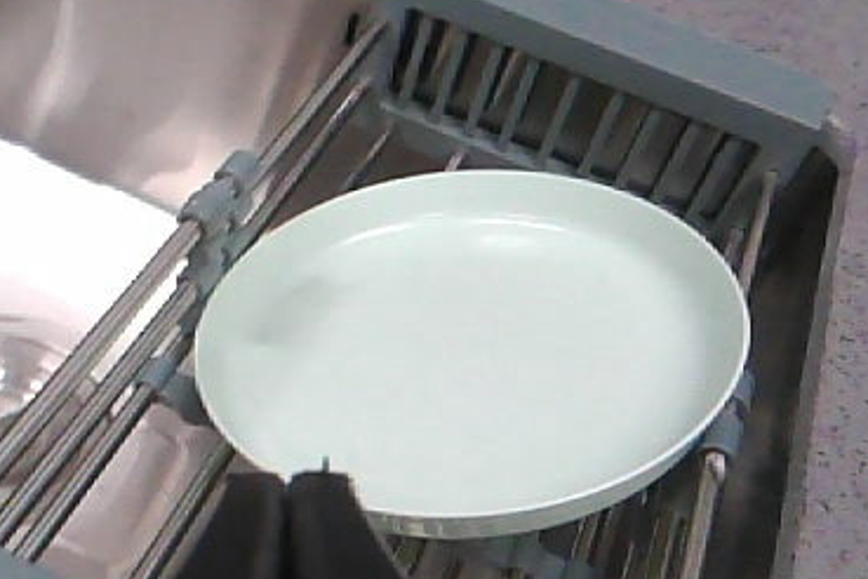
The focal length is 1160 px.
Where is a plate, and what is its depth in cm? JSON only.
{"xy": [504, 349], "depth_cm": 40.4}
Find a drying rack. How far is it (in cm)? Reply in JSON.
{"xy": [488, 62], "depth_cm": 51.0}
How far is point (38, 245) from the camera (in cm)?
62.6
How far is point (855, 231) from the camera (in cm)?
41.9
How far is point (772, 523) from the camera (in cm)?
33.0
